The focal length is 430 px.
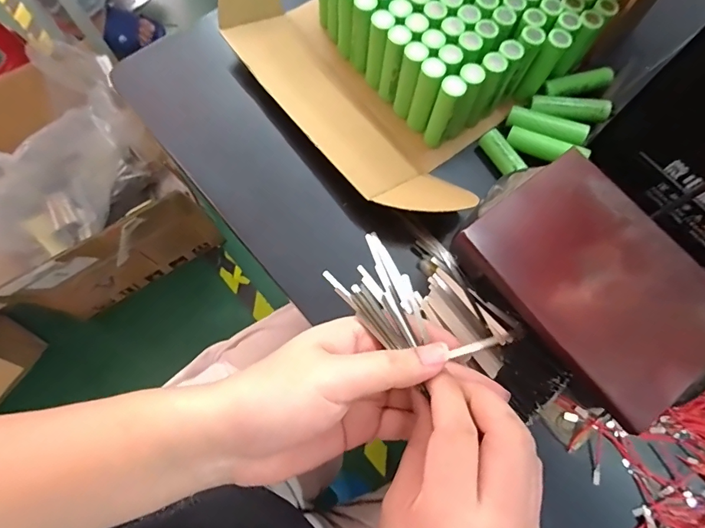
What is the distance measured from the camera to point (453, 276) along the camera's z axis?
32.3 cm

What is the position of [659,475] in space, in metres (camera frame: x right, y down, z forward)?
(0.211, 0.146, 0.293)

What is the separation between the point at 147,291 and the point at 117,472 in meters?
0.932

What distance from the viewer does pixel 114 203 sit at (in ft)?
3.201

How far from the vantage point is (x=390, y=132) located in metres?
0.371

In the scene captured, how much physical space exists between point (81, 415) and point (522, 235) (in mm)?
283

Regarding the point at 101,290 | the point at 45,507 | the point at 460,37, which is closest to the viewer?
the point at 45,507

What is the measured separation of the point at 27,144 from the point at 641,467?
880 mm

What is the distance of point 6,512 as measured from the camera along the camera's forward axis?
0.821 ft

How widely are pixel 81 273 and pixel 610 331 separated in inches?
38.46

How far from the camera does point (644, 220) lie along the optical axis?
253mm

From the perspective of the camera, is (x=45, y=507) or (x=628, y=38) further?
(x=628, y=38)

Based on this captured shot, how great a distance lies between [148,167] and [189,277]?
28.2 cm

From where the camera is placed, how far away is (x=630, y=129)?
318 millimetres

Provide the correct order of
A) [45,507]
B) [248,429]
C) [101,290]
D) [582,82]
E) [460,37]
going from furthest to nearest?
[101,290], [582,82], [460,37], [45,507], [248,429]

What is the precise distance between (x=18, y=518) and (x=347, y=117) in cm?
35.2

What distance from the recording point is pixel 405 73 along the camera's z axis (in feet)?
1.085

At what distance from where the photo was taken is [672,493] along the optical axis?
28.7 cm

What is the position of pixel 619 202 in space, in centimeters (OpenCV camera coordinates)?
(16.1, -3.7, 25.5)

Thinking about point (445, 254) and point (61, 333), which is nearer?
point (445, 254)

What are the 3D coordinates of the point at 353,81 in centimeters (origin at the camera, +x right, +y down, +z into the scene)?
(0.1, -16.6, 38.7)

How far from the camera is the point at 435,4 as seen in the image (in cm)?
32.8
